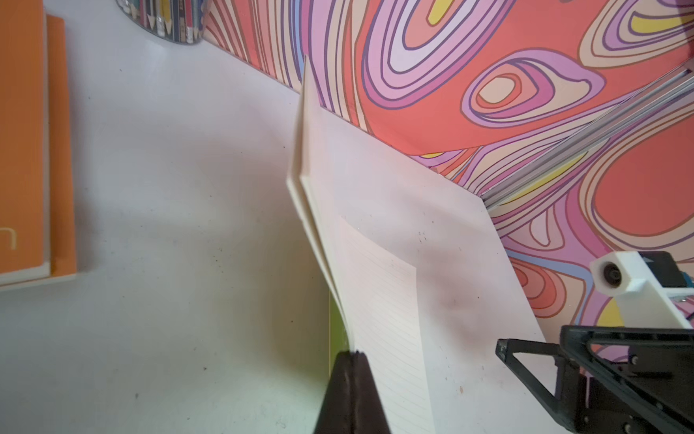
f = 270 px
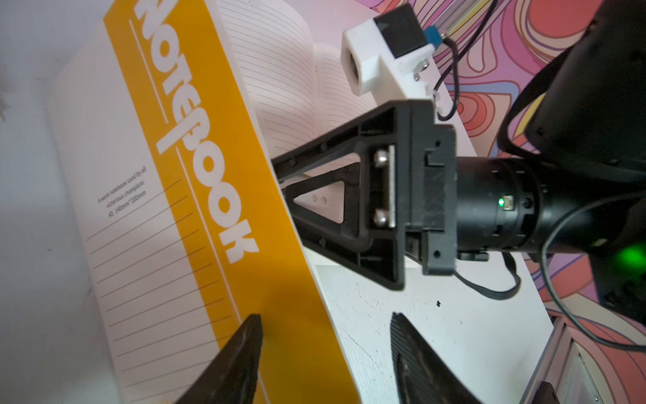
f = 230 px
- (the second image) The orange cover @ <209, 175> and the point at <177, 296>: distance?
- Roughly 2.3 inches.
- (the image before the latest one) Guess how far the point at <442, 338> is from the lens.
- Depth: 12.9 inches.
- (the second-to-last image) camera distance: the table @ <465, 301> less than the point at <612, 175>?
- yes
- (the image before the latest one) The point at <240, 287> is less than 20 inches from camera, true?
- yes
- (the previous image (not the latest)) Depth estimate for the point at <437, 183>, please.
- About 21.8 inches.
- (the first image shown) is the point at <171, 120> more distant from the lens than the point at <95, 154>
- yes
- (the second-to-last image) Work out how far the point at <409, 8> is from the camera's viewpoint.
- 14.8 inches or so.
